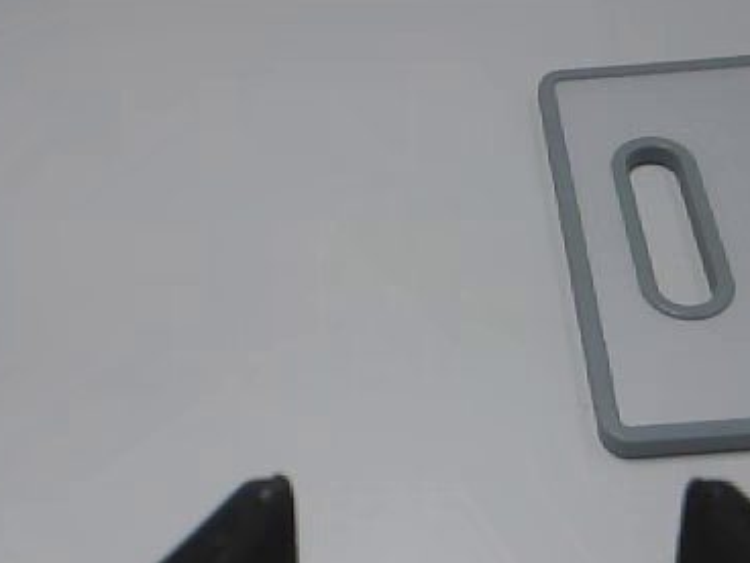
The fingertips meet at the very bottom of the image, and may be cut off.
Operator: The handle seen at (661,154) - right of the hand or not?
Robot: Yes
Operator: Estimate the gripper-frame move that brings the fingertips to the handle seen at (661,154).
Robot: 3.5 inches to the right; 1.4 inches down; 14.6 inches forward
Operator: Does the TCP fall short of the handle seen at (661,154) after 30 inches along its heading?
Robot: No
